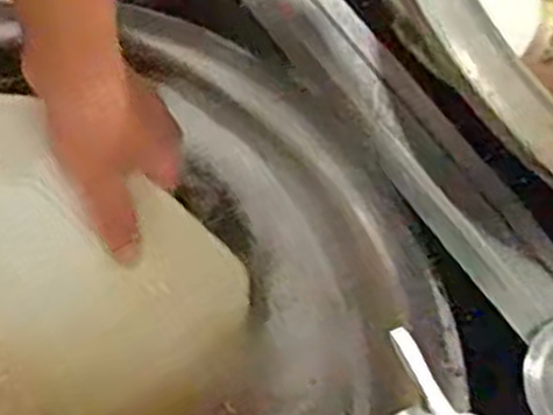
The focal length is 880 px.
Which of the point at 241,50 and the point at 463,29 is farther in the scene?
the point at 241,50

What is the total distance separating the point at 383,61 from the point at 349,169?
0.07 metres

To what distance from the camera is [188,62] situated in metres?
0.56

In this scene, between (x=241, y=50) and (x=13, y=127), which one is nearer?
(x=13, y=127)

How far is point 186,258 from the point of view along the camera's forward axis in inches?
21.28

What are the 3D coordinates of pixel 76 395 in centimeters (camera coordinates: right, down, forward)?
(-12.1, 11.4, 52.7)

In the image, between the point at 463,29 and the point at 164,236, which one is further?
the point at 164,236

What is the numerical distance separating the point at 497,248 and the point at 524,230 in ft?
0.07

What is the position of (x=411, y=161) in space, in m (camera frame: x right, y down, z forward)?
(0.080, -0.028, 0.555)

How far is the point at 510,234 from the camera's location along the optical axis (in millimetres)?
550

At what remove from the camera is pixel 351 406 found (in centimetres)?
56.1

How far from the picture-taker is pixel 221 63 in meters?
0.56

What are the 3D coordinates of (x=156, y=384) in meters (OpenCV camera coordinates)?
(-0.073, 0.107, 0.538)

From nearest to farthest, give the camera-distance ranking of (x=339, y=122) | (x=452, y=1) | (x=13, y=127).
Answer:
(x=452, y=1) → (x=13, y=127) → (x=339, y=122)

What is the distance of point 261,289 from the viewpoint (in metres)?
0.57

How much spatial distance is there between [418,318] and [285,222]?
3.96 inches

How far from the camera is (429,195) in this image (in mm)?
551

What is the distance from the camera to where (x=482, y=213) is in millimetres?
551

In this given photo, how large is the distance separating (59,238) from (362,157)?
190mm

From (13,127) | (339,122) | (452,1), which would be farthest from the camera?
(339,122)

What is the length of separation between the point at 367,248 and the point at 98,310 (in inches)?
6.50

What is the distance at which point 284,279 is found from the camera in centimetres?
57.2

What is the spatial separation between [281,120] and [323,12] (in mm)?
78
